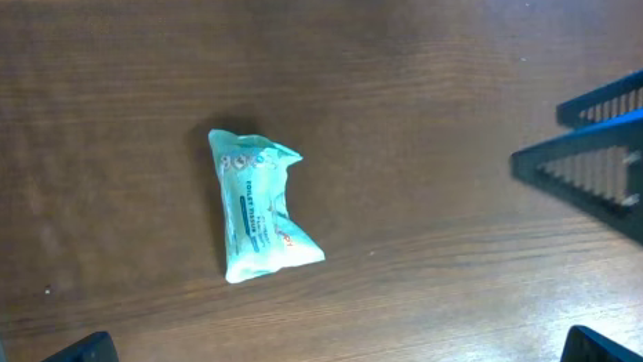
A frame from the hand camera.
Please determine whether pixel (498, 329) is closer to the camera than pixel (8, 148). Nope.
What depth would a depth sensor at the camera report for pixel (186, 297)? 38.8 cm.
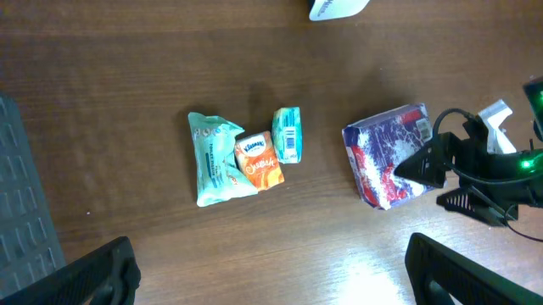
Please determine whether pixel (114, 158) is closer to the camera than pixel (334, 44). Yep.
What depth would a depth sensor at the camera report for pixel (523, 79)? 50.5 cm.
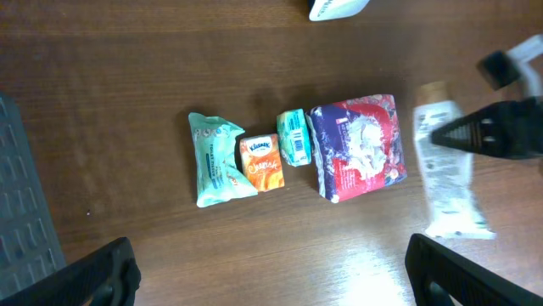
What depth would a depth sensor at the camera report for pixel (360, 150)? 37.0 cm.
